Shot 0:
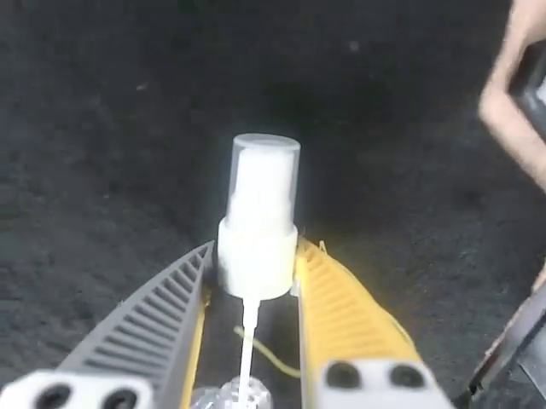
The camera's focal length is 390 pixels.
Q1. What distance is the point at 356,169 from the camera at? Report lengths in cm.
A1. 12.1

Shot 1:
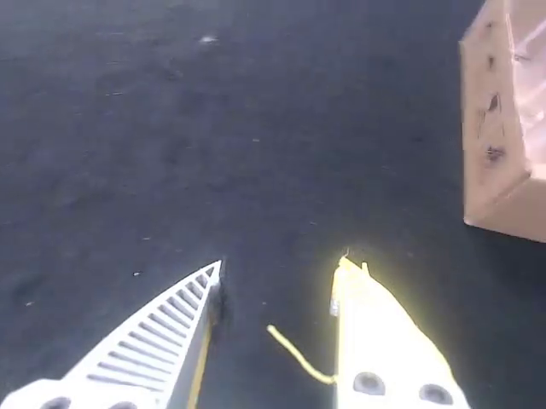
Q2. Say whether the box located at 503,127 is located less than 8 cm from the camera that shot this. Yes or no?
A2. no

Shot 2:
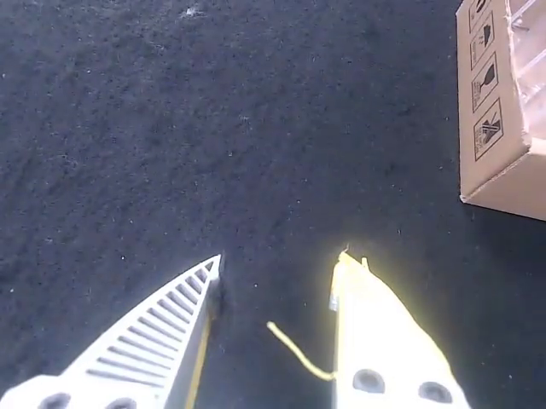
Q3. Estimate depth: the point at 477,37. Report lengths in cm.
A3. 22.3

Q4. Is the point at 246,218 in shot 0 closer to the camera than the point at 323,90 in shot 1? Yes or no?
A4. yes

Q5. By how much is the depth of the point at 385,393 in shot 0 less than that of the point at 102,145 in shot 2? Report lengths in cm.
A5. 12.5

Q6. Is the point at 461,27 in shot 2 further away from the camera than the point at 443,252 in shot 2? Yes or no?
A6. yes

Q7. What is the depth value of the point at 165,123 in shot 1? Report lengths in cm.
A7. 21.7

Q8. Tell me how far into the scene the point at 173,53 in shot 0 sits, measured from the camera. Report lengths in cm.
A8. 10.8

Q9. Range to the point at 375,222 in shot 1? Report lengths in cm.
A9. 20.0

